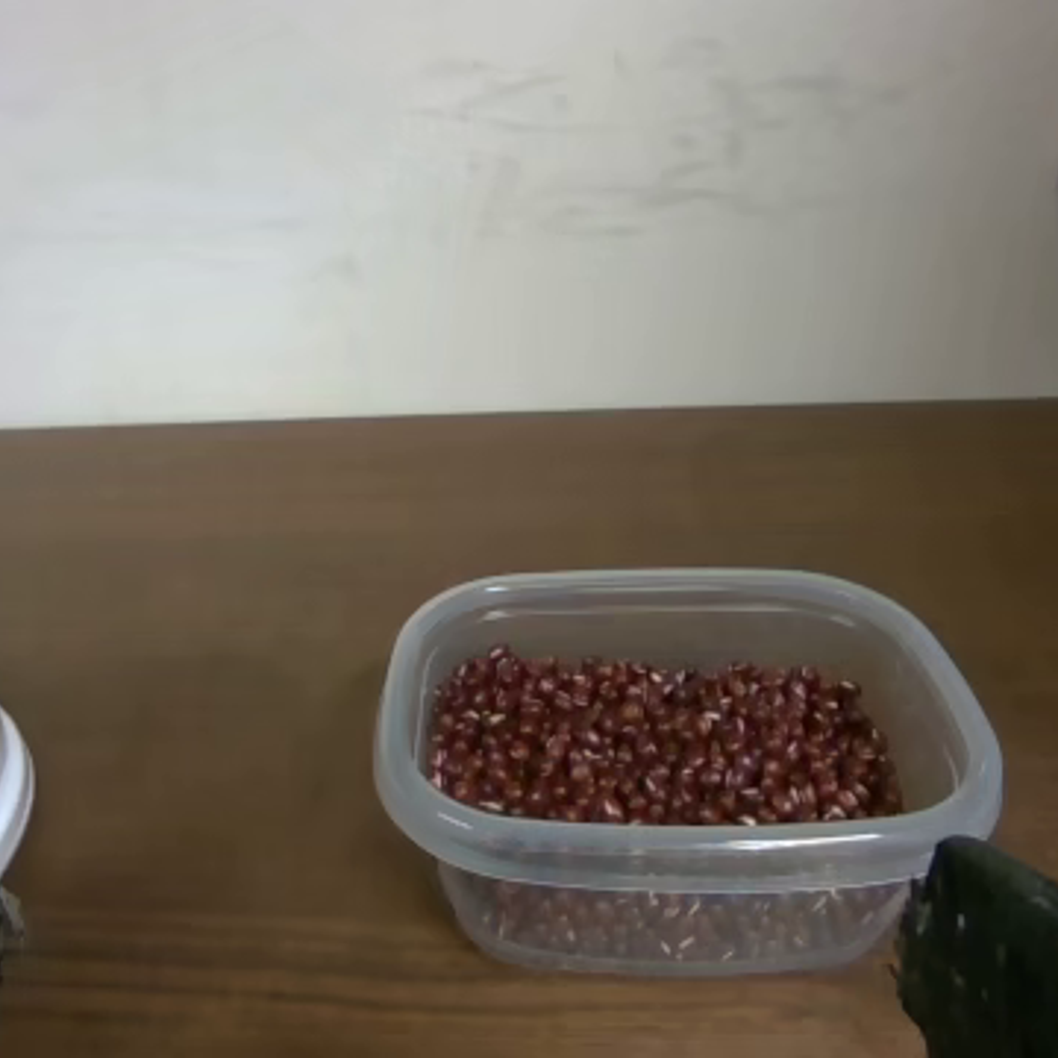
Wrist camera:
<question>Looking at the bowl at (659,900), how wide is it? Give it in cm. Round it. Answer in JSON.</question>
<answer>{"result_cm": 15}</answer>
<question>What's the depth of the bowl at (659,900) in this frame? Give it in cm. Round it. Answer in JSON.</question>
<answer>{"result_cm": 23}</answer>
